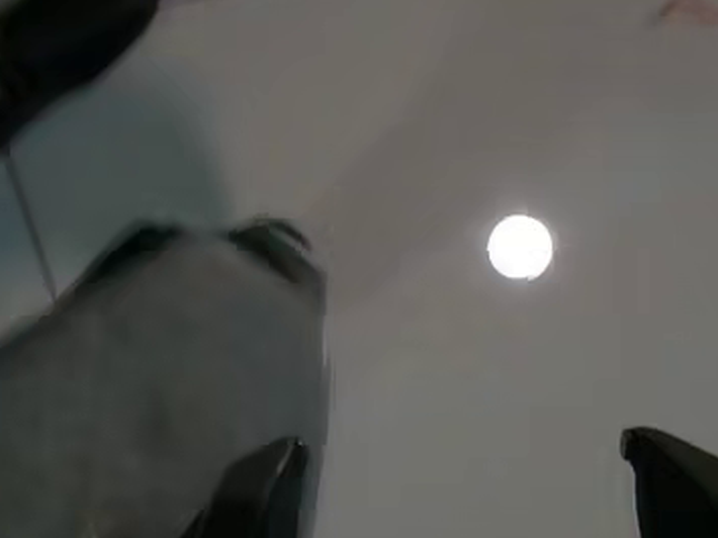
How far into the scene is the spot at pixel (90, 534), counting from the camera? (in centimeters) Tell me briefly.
Maybe 10.5 cm.

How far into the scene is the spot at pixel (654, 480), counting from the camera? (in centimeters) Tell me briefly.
Maybe 9.9 cm.

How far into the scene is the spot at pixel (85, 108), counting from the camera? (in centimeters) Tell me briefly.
Maybe 60.1 cm.

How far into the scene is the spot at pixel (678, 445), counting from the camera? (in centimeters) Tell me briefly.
Maybe 10.2 cm.

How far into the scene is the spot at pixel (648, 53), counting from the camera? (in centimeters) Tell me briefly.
Maybe 60.2 cm.

